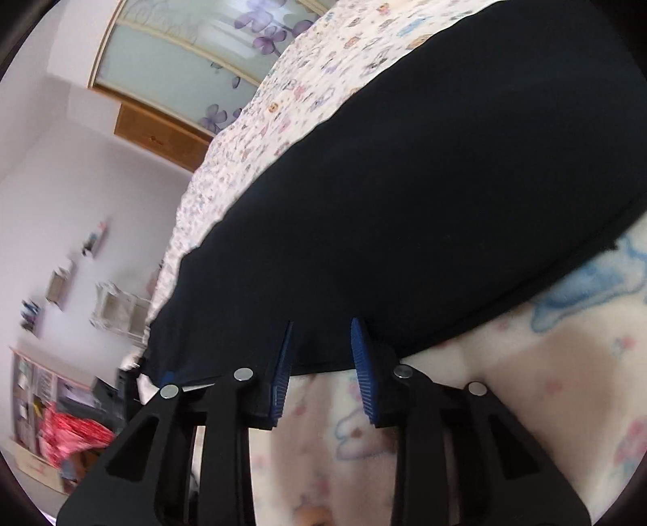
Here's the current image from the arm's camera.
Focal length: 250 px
> How far from the camera would you say the spot at pixel (413,263) is, in centimeters? Write numbers in words.
ten centimetres
> Of the spot at pixel (115,239) and the spot at pixel (175,243), which is a longer way from the camera?
the spot at pixel (115,239)
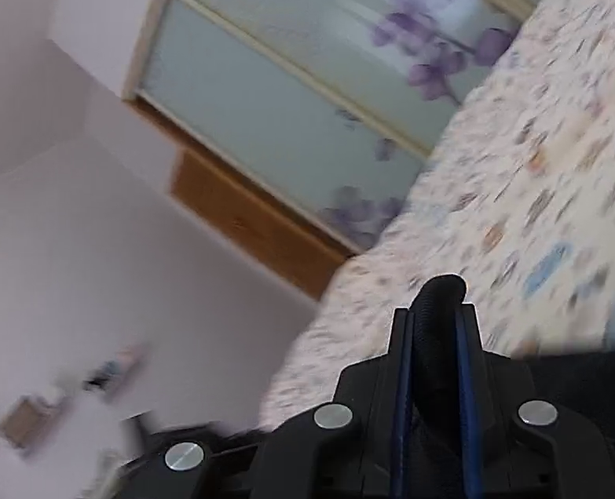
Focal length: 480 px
> How far from the camera would you say the spot at pixel (261,298) is, in centimeters? Write numbers in words.
three hundred seventy-five centimetres
> Of the spot at pixel (144,311) and the spot at pixel (409,231), which is a longer way from the camera?
the spot at pixel (144,311)
